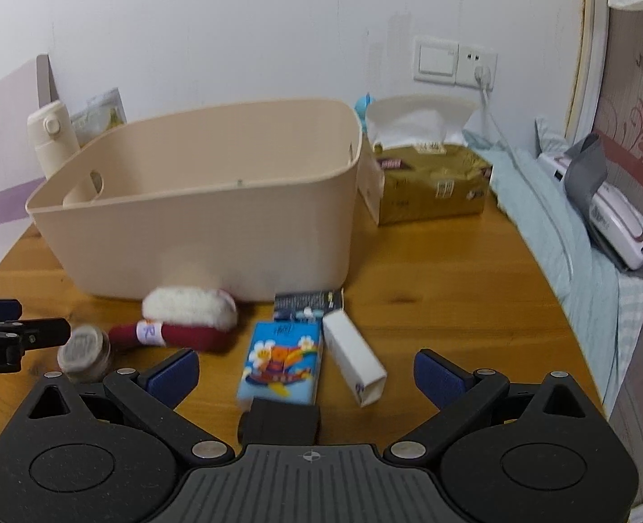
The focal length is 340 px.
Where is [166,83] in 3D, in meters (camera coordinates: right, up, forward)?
(-0.306, 0.361, 0.556)

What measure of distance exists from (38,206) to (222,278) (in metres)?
0.20

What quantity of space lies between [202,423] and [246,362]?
0.05 metres

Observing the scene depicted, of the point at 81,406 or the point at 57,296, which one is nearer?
the point at 81,406

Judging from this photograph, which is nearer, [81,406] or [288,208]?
[81,406]

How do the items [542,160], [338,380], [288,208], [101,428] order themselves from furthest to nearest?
[542,160] > [338,380] > [288,208] > [101,428]

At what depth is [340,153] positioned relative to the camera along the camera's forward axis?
345 millimetres

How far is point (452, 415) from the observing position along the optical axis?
0.07 meters

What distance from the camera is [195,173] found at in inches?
15.19

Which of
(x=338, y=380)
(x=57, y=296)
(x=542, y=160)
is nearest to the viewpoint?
(x=338, y=380)

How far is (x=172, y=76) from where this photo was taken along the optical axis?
54.7cm

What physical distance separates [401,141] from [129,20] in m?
0.59

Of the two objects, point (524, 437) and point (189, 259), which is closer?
point (524, 437)

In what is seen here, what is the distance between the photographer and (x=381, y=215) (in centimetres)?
33.7

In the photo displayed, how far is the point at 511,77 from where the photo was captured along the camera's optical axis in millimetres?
533

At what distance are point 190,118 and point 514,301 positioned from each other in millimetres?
387

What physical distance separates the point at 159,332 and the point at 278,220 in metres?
0.11

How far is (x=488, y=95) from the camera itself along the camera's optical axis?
1.856 ft

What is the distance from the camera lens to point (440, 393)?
106mm

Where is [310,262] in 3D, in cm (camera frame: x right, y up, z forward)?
(-0.7, -0.1, 23.1)

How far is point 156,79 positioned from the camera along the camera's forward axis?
547 mm

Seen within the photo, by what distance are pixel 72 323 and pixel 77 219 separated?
130mm

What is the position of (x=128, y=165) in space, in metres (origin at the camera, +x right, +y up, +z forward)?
(-0.243, 0.123, 0.363)
